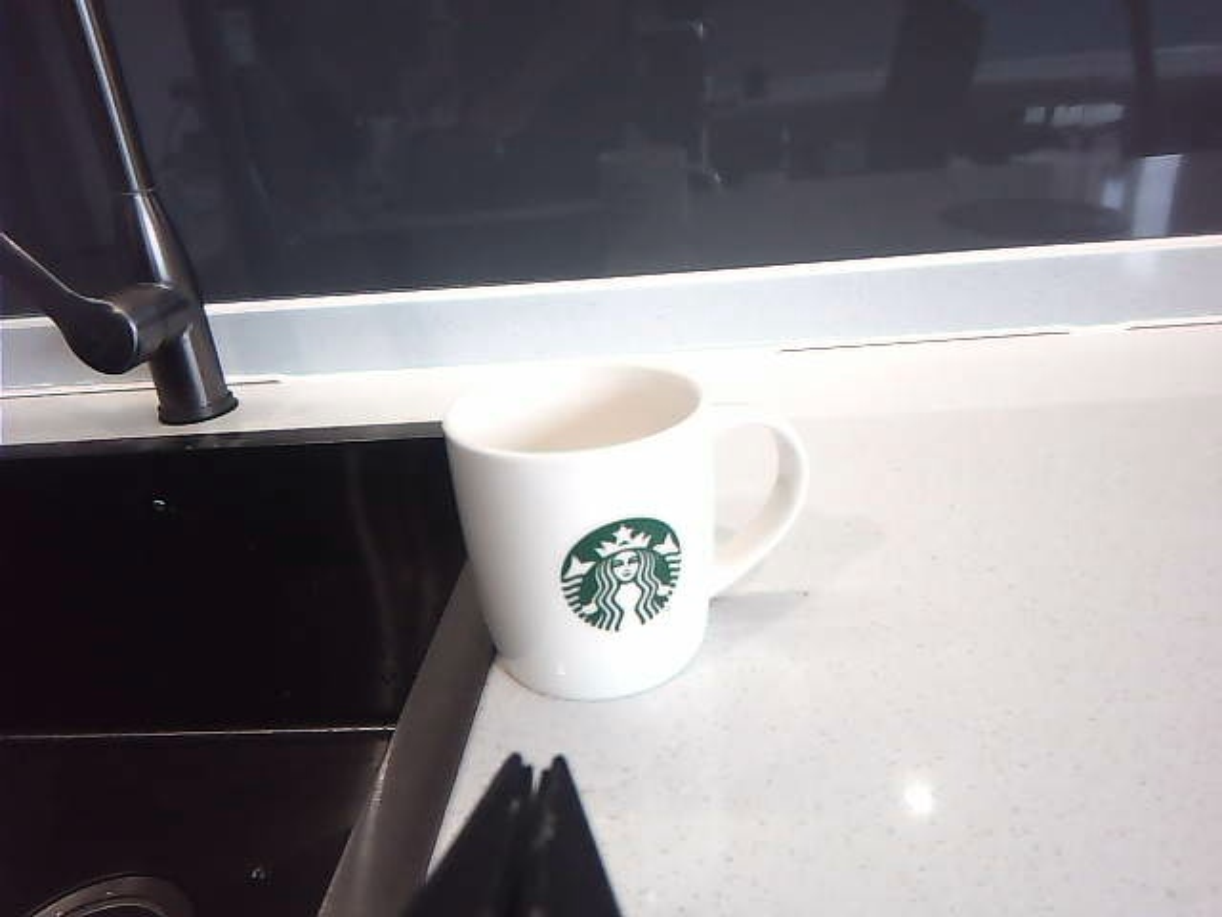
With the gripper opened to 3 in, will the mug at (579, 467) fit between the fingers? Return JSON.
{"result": false}
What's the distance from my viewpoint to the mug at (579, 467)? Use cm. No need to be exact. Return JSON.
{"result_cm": 24}
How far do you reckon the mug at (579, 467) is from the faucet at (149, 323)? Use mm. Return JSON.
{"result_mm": 374}
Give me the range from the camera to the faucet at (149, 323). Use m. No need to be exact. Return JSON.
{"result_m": 0.50}
